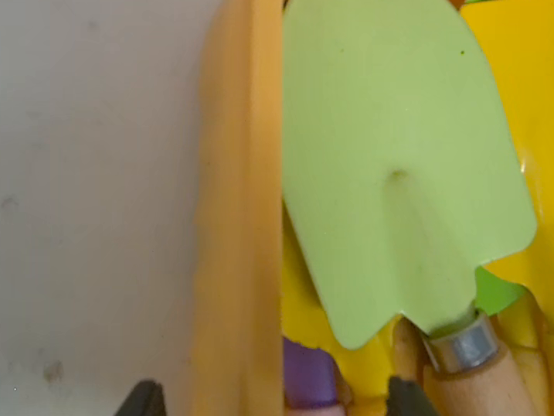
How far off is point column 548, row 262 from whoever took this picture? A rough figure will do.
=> About 165 mm.
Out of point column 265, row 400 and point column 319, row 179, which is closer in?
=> Point column 265, row 400.
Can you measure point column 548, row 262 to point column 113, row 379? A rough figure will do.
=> About 130 mm.
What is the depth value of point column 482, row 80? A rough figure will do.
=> About 142 mm.
